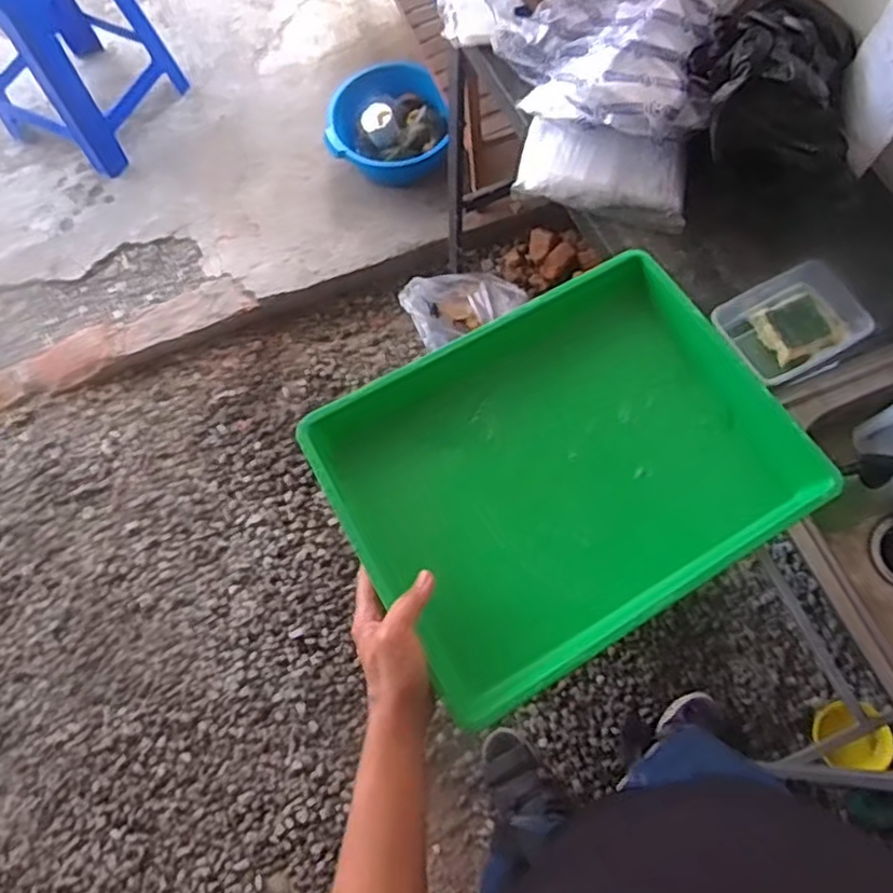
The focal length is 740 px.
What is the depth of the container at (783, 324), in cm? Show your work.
Opposite edges: (741, 357), (845, 283)
Real span ~ 15.5 cm
Span in pixels = sqrt((845 - 741)**2 + (357 - 283)**2) = 128 px
Distance from the camera = focal length * real span / span in pixels = 740 * 15.5 / 128 = 89.6 cm
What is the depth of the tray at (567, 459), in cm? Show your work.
Opposite edges: (378, 597), (742, 358)
Real span ~ 39.8 cm
Span in pixels = sqrt((742 - 378)**2 + (597 - 358)**2) = 435 px
Distance from the camera = focal length * real span / span in pixels = 740 * 39.8 / 435 = 67.7 cm
